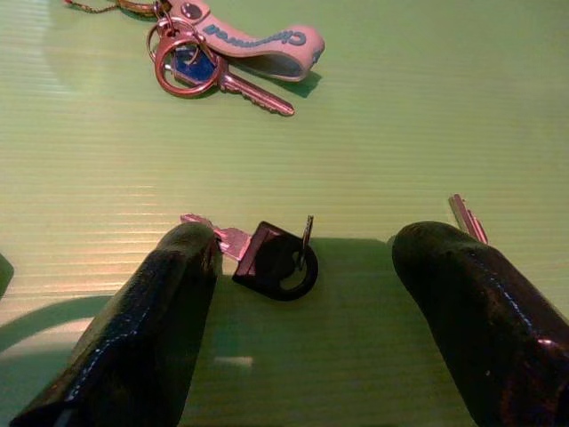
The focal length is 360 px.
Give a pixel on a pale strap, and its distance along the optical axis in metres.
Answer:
[240, 44], 0.139 metres

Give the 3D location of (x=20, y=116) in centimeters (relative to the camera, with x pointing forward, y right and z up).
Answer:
(11.7, -8.6, 3.0)

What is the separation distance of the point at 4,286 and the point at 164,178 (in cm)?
5.2

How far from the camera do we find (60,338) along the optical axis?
92 millimetres

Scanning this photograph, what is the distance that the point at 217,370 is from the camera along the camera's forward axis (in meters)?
0.09

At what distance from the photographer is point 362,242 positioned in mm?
117

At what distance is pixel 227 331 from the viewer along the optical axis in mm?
98

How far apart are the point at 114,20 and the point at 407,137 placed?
0.12m

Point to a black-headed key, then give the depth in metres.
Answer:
(267, 258), 0.107 metres

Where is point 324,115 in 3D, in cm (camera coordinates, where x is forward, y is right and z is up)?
(13.9, 1.6, 3.6)

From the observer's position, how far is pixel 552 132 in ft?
0.52

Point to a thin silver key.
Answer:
[467, 218]

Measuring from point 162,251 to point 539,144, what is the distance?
0.16 meters

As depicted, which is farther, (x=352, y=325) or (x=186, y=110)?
(x=186, y=110)

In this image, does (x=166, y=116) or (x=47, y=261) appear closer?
(x=47, y=261)

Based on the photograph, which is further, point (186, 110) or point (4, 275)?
point (186, 110)

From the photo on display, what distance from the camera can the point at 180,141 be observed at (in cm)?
12.3

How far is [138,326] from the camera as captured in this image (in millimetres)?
60

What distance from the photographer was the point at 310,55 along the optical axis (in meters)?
0.13

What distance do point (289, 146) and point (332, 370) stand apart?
2.95 inches
